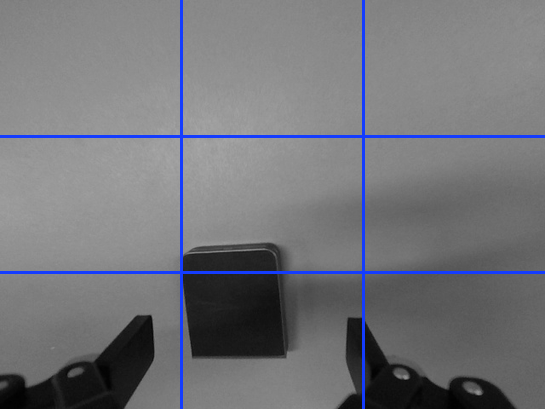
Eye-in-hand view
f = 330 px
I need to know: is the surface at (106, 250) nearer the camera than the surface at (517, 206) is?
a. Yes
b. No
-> b
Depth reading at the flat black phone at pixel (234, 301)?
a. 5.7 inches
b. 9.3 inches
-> b
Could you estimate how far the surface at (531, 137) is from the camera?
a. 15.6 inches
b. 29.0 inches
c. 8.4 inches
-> c
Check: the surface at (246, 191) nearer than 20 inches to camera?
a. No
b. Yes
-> b
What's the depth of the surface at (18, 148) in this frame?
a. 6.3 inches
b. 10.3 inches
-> b
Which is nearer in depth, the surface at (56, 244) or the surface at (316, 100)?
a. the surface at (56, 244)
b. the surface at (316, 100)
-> b
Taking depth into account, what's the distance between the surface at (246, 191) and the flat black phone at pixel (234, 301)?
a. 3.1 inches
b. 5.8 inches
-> a
